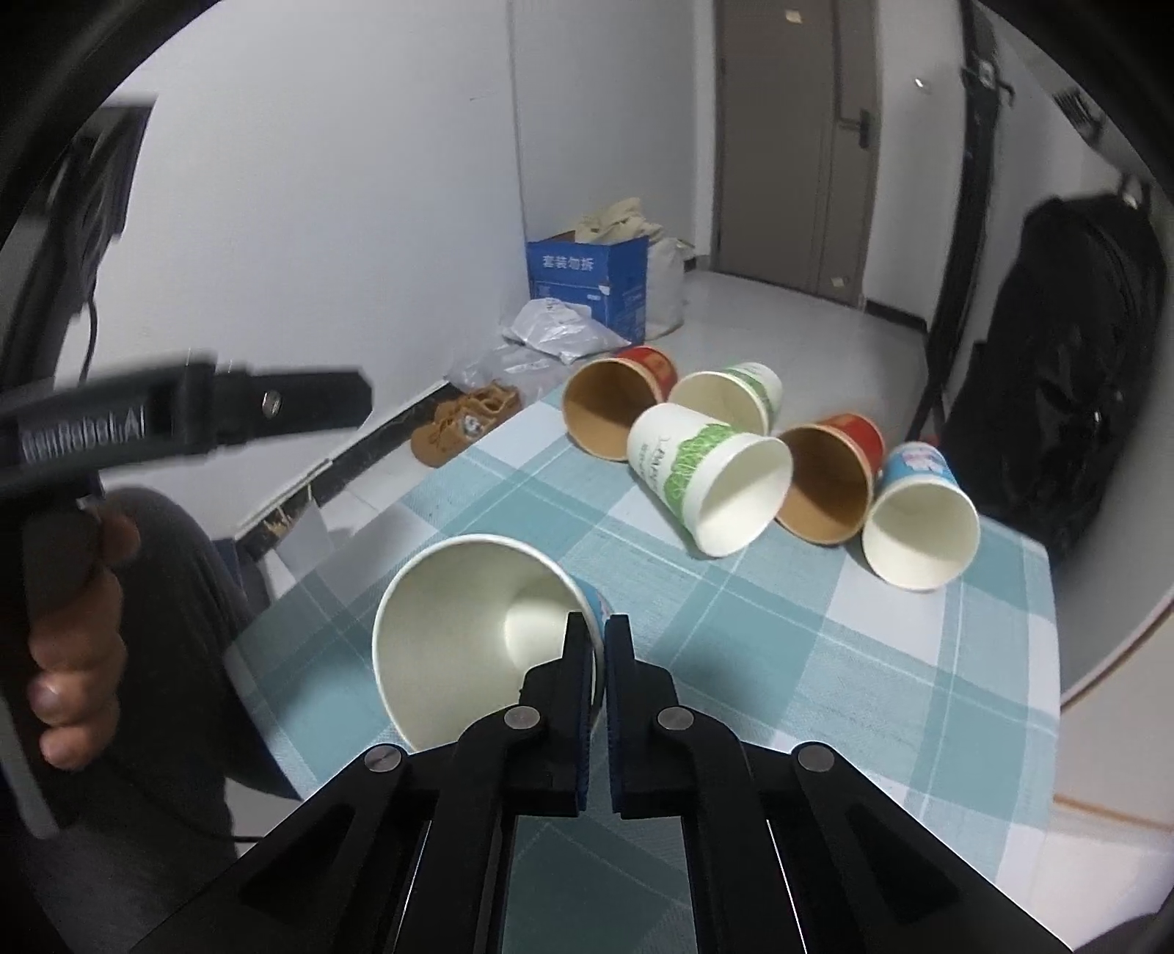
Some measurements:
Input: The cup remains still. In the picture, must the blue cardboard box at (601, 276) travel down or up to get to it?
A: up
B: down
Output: B
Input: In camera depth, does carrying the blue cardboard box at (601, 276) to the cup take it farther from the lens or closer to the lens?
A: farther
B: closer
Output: B
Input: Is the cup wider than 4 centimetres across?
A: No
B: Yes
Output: B
